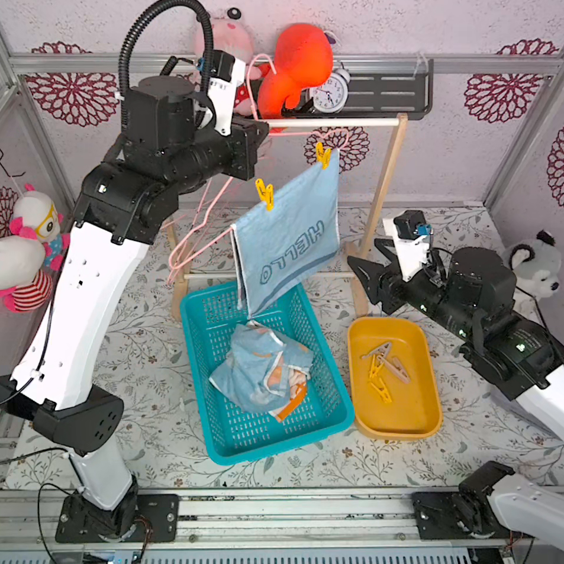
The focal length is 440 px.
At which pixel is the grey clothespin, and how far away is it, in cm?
(382, 349), 94.9 cm
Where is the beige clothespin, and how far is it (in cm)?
(393, 364), 92.0 cm
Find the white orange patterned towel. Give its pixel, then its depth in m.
(298, 380), 0.891 m
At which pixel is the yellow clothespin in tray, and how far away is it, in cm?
(379, 386), 89.3 cm
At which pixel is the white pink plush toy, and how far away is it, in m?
(12, 269), 0.868 m
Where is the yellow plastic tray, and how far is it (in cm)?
(394, 379), 90.5 cm
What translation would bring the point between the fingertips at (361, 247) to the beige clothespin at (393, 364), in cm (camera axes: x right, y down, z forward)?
12.0, 24.5, 23.7
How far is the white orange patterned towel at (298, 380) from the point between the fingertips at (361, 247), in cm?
35.0
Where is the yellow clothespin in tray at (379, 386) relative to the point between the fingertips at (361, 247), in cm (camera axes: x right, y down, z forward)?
8.3, 28.3, 21.0
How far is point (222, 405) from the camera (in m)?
0.883
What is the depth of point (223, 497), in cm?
78.4
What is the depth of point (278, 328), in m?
0.998
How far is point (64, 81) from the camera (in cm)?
99.3
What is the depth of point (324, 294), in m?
1.056
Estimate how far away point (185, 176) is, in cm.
49.2
